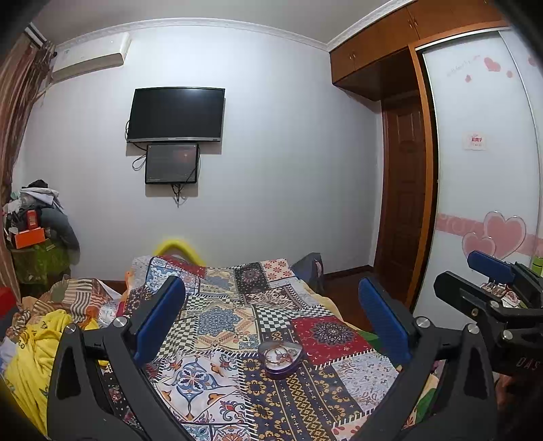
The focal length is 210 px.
distance camera to the patchwork quilt near column 224, row 319 (m): 0.52
the point at column 268, row 249 z distance from camera (m): 1.78
which nearer the small purple heart-shaped box near column 280, row 360 or the mounted TV near column 175, row 114: small purple heart-shaped box
camera-to-point at column 255, row 100 distance (m): 1.52
